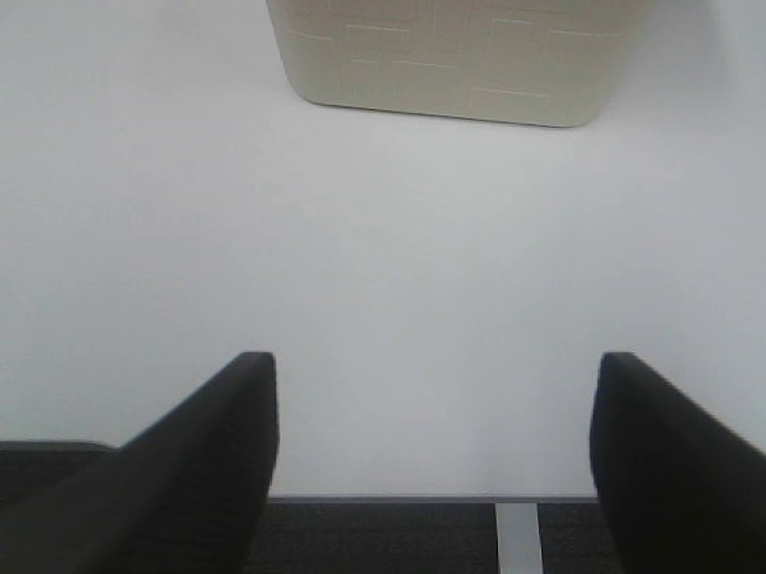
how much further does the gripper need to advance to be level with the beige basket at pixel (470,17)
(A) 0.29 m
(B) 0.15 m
(A) 0.29 m
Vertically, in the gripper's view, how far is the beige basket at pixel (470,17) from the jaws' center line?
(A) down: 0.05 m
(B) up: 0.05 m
(B) up: 0.05 m
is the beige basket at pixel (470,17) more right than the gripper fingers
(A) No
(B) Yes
(B) Yes
